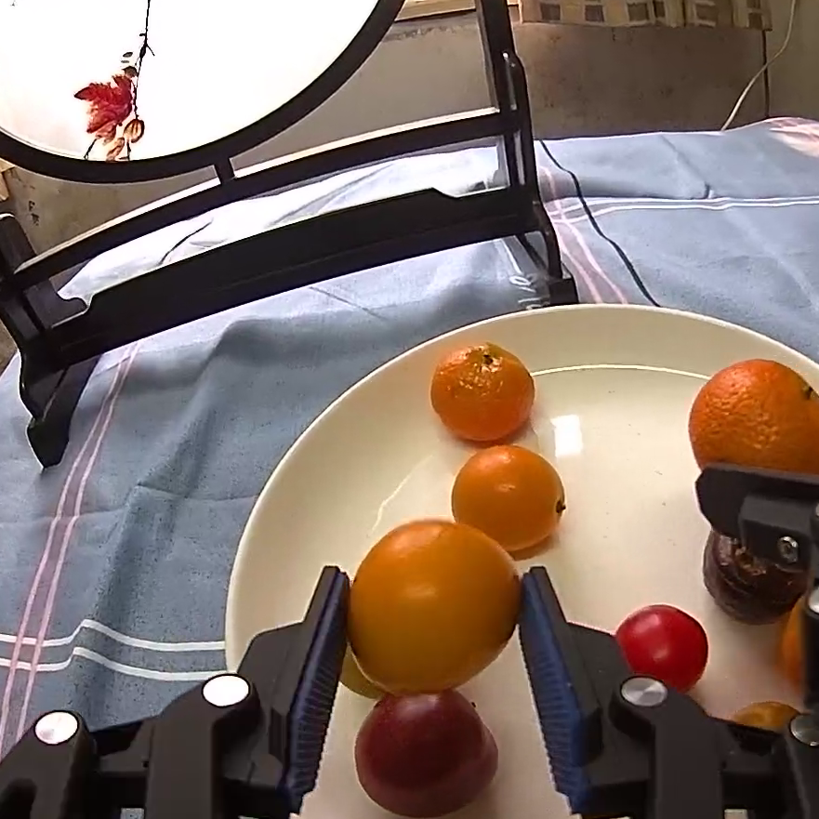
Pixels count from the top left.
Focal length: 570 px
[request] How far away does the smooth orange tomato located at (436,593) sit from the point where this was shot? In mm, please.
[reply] 102 mm
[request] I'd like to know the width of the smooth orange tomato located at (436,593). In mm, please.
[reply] 33 mm
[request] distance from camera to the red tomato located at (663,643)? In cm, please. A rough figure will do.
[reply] 14 cm
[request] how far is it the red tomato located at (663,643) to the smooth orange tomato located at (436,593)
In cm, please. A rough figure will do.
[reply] 8 cm
